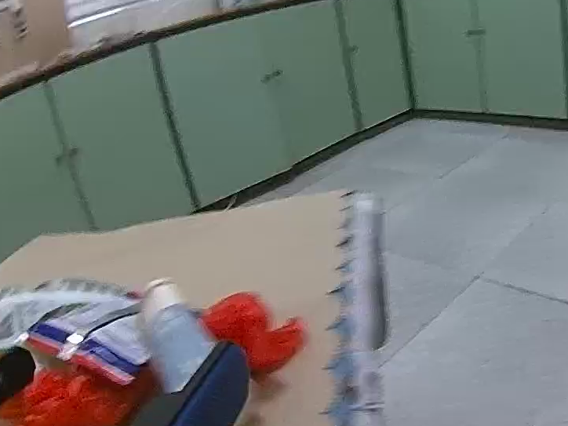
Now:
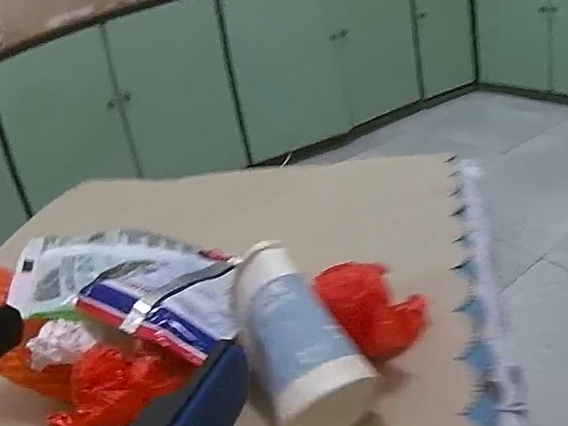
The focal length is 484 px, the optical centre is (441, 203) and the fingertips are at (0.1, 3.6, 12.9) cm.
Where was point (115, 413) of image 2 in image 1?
[56, 421]
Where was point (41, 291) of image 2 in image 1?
out of view
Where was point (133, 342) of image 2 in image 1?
[69, 367]
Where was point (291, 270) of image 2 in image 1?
[178, 300]
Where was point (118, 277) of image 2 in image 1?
[57, 317]
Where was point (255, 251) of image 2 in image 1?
[151, 287]
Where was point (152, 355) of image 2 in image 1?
[84, 375]
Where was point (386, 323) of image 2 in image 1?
[261, 342]
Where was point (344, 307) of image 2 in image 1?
[222, 329]
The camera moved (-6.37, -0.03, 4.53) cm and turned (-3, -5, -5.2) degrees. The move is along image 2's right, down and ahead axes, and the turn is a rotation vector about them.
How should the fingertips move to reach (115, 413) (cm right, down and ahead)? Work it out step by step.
In image 1: (56, 421)
Lens distortion: too large to triangulate
Depth ≈ 15.6 cm
Right of the camera ≈ -13.8 cm
Down from the camera ≈ 8.9 cm
Offset = (right, down, depth) - fingertips = (-13.8, 8.9, 15.6) - (0.1, 3.6, 12.9) = (-13.9, 5.3, 2.7) cm
Would closing now pinch that exact spot? no
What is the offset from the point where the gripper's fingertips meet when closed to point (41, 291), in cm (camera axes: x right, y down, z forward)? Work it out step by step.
In image 1: out of view, so can't triangulate
Depth ≈ 20.2 cm
Right of the camera ≈ -22.9 cm
Down from the camera ≈ 5.0 cm
Offset = (right, down, depth) - fingertips = (-22.9, 5.0, 20.2) - (0.1, 3.6, 12.9) = (-23.0, 1.4, 7.3) cm
Would closing now pinch that exact spot? no
